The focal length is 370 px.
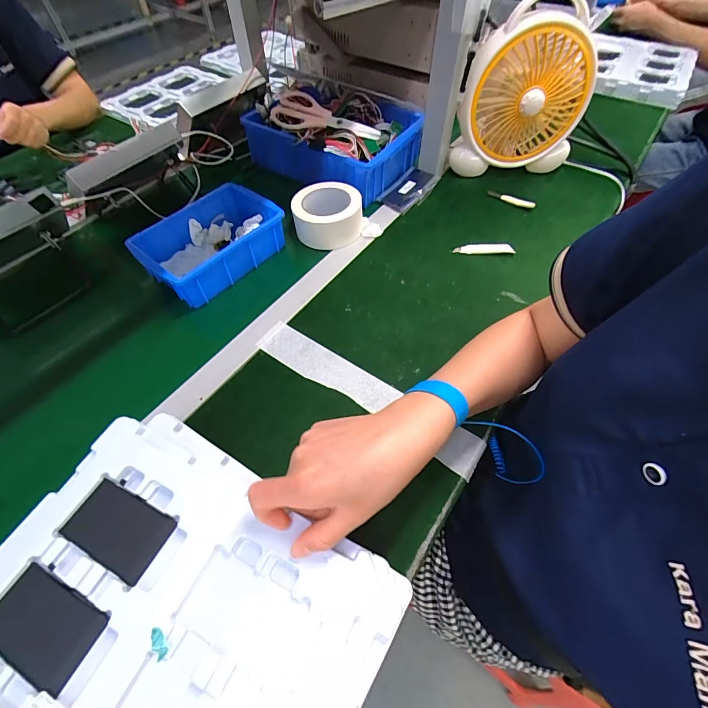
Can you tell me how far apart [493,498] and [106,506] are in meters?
0.351

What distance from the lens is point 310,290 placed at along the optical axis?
547mm

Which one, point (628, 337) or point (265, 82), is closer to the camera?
point (628, 337)

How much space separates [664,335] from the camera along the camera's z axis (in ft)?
0.673

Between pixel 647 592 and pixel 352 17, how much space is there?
2.782 feet

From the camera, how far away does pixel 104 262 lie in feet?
2.092

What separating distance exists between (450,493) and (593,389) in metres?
0.193

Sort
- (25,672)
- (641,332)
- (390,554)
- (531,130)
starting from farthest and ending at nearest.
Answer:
1. (531,130)
2. (390,554)
3. (25,672)
4. (641,332)

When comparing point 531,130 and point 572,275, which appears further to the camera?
point 531,130

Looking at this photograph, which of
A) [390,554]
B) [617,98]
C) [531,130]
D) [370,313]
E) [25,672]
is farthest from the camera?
[617,98]

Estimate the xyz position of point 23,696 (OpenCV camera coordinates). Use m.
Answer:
(-0.215, 0.222, 0.237)

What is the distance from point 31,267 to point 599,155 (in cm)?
101.6

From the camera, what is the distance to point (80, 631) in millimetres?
258

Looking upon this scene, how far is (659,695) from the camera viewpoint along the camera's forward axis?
0.180 meters

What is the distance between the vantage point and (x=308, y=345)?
1.608 feet

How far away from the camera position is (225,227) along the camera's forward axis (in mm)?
595

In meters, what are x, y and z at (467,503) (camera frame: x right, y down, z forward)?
(0.138, 0.182, 0.443)

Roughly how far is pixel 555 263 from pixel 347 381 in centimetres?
25.6

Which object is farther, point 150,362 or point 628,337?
point 150,362

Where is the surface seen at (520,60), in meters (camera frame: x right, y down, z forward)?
(0.288, -0.507, 0.632)

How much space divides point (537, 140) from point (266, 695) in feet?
2.924

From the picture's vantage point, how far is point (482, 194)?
2.212 feet

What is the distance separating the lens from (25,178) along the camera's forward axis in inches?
27.06
